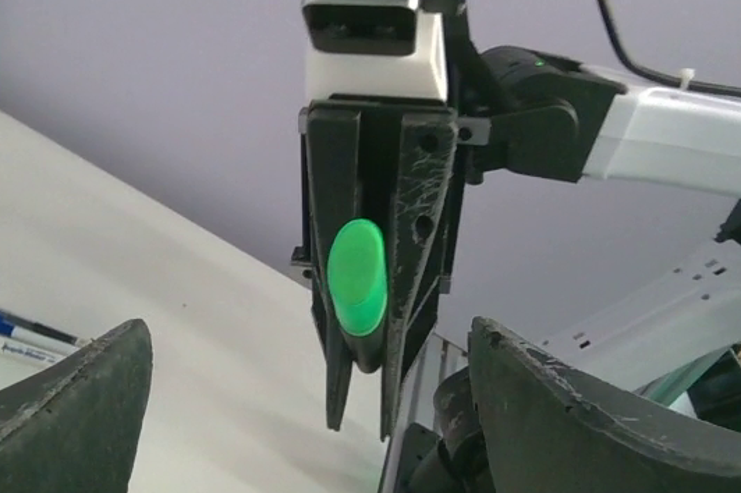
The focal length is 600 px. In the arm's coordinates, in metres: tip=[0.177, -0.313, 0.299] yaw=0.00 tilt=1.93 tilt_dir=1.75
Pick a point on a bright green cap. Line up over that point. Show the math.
Bright green cap: at (355, 268)
Going straight down, the gripper lands: below the picture
Offset right in the picture ≈ 0.012 m
Offset up in the picture ≈ 0.033 m
Picture right, in the arm's axes = (cos(yaw), sin(yaw)) = (cos(0.00), sin(0.00)) = (1.000, 0.000)
Picture up, in the arm's axes = (-sin(yaw), cos(yaw)) = (0.000, 1.000)
Move = offset right × picture right + offset up × picture up = 0.012 × (1.000, 0.000) + 0.033 × (0.000, 1.000) = (0.012, 0.033) m
New position = tip + move = (0.177, -0.313) + (0.012, 0.033) = (0.189, -0.280) m
Length of the move = √(0.012² + 0.033²) = 0.035 m
Lined up to begin with (within 0.02 m)? 0.035 ≥ 0.02, so no
